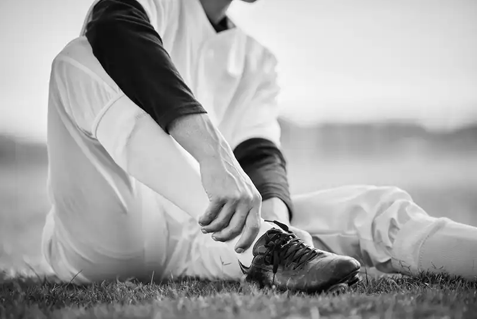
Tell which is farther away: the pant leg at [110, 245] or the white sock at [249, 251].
The pant leg

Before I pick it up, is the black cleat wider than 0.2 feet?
Yes

